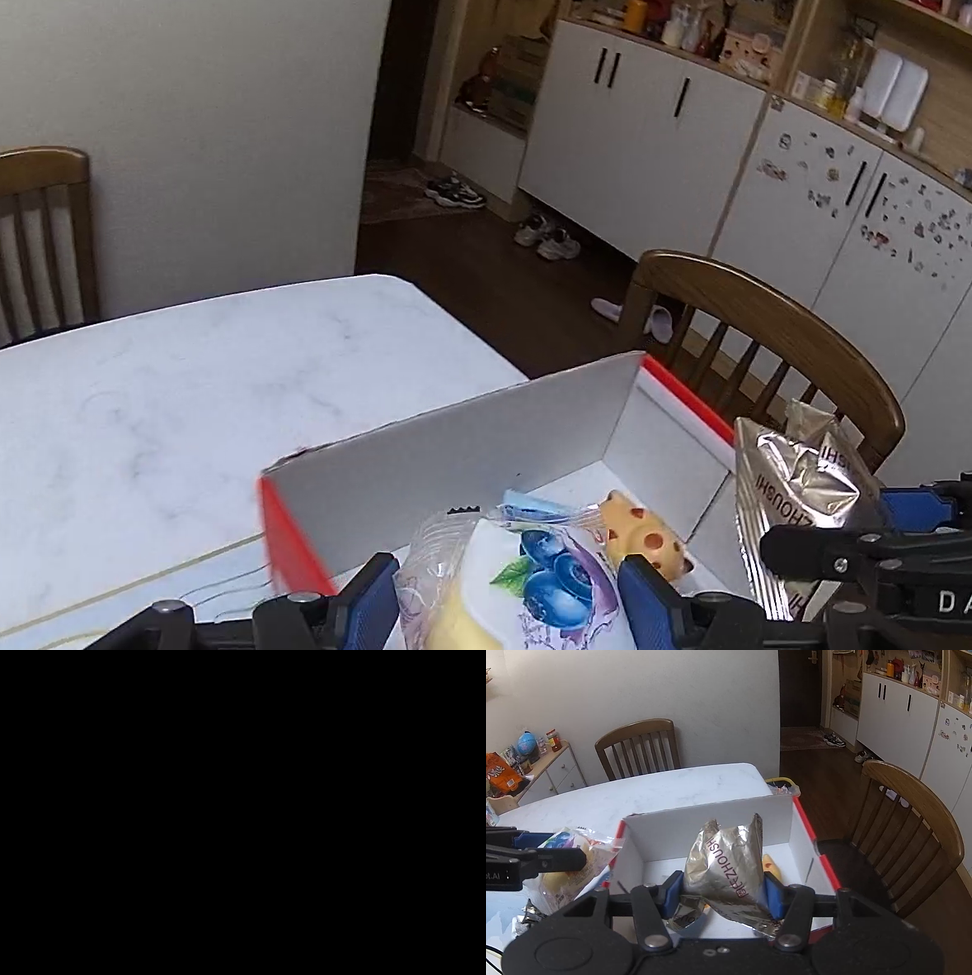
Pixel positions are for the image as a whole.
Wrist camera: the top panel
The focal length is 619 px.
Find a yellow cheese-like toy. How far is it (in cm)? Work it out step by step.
Location: (640, 538)
Edges: (601, 516), (686, 574)
Size in pixels = √((686 − 601)² + (574 − 516)²) = 103 px
Actual size ≈ 6.7 cm
Distance = focal length × actual size / size in pixels = 619 × 6.7 / 103 = 40.3 cm
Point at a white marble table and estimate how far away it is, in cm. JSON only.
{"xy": [102, 431], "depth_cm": 40.3}
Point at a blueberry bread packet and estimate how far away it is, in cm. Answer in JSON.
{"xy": [524, 637], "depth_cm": 12.3}
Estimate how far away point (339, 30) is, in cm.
101.1
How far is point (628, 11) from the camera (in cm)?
209.1
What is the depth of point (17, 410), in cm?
39.0
